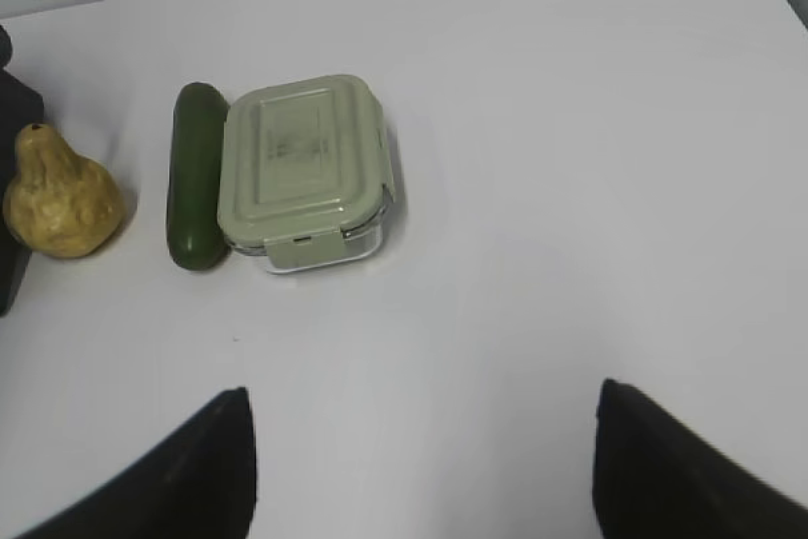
Q1. Panning which way, left or right, would be a mistake if you want the cucumber centred in the shot? Answer in JSON.
A1. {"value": "right"}

Q2. If tape were laid horizontally from the left edge of the picture, which would it reach only using more tape, the cucumber or the pear? Answer in JSON.
A2. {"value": "the cucumber"}

Q3. For someone standing behind the camera and looking the same way, is the pear to their right or left? Answer in JSON.
A3. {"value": "left"}

